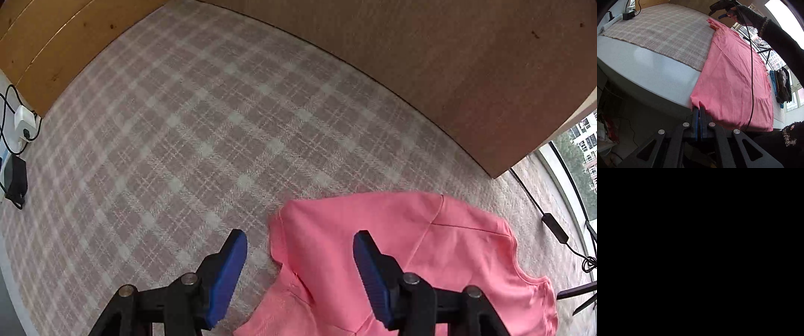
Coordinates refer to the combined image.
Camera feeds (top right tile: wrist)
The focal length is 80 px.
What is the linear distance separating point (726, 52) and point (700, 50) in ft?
0.341

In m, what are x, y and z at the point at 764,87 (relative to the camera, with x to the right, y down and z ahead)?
(0.321, 0.001, 0.297)

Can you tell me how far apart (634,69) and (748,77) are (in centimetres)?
31.9

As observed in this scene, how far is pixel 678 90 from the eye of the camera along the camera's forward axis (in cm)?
13.0

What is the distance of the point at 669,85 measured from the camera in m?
0.126

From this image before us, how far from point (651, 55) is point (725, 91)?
174mm

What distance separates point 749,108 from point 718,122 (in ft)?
0.377

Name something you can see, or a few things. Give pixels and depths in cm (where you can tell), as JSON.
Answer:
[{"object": "pink T-shirt", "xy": [736, 80], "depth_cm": 20.3}, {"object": "grey table", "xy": [646, 69], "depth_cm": 11.6}, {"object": "plaid cloth", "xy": [664, 32], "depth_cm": 16.5}, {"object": "black cable", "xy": [751, 64]}]

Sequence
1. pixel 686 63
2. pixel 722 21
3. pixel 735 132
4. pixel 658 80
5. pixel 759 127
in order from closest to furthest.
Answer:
1. pixel 735 132
2. pixel 658 80
3. pixel 686 63
4. pixel 759 127
5. pixel 722 21

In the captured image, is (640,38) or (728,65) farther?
(728,65)

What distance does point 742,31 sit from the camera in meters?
0.546

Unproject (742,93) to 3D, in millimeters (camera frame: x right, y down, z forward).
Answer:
(118, 17, 194)

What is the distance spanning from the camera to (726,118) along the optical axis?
14.6 centimetres

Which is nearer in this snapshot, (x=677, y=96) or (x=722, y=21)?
(x=677, y=96)

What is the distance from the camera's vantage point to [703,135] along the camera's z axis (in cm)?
6.2

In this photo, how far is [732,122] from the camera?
0.150 metres

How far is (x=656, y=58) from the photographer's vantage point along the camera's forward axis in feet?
0.434

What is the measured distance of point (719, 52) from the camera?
0.711 ft
